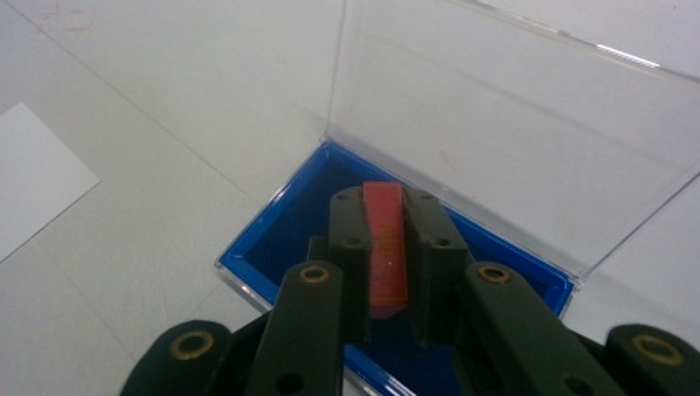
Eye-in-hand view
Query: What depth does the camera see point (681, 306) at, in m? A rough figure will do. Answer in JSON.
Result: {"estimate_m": 0.16}
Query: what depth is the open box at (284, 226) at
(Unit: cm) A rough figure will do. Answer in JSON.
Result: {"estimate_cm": 17}
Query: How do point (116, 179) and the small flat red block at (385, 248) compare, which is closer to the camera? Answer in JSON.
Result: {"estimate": "small flat red block at (385, 248)"}
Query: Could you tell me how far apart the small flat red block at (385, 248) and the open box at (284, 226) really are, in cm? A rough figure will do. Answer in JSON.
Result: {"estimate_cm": 9}
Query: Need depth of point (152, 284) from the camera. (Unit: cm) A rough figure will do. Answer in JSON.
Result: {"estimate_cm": 18}
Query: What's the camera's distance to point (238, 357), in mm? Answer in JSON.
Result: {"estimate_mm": 61}
